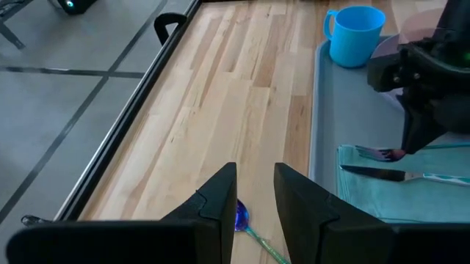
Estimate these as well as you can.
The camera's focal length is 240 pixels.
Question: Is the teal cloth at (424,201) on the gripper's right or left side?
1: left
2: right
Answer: 2

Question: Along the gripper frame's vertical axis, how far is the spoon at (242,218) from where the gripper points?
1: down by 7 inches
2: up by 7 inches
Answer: 1

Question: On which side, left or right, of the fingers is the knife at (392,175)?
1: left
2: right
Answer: 2

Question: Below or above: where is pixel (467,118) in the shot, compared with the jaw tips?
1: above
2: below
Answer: 1

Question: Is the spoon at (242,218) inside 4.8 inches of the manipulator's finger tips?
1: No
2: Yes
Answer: 1

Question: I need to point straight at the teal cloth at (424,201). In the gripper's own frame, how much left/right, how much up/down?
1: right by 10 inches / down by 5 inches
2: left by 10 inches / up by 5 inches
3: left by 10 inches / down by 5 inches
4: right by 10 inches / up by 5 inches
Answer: 1

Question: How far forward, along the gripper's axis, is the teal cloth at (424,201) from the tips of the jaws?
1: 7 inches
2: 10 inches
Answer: 1

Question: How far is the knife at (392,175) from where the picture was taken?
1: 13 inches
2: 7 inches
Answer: 1

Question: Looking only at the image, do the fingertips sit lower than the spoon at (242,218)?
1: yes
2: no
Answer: 2

